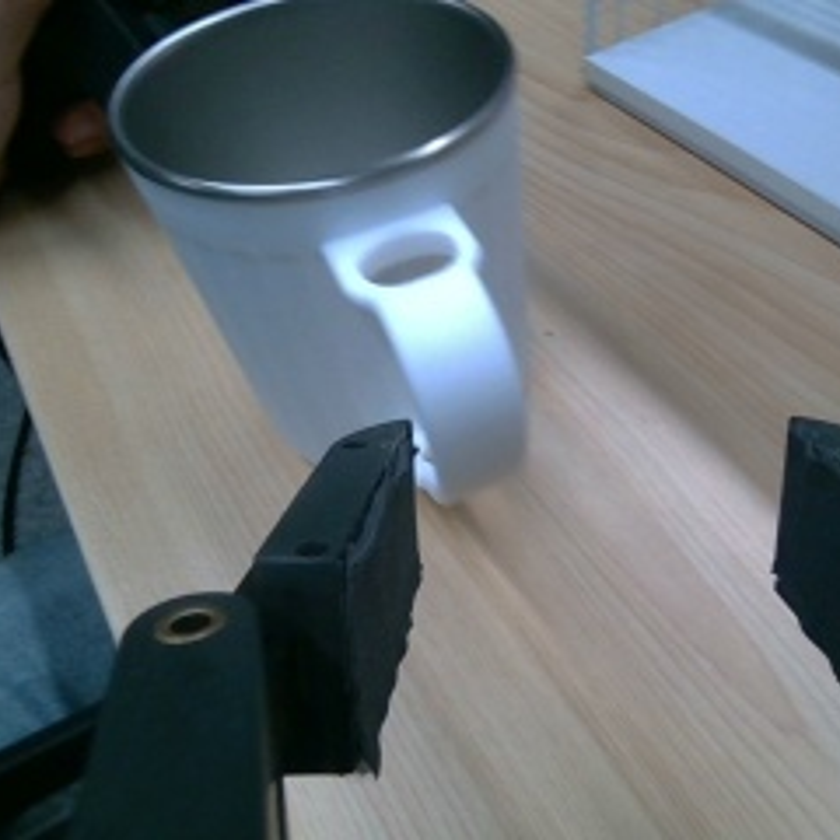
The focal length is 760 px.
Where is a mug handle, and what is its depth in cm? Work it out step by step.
Location: (404, 267)
Opposite edges: (393, 227), (493, 473)
Size in pixels = √((493 − 393)² + (473 − 227)²) = 266 px
Real size ≈ 5.2 cm
Distance = focal length × real size ÷ size in pixels = 760 × 5.2 ÷ 266 = 14.9 cm
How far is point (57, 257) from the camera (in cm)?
28.9
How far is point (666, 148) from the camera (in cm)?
31.0
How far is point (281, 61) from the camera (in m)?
0.186
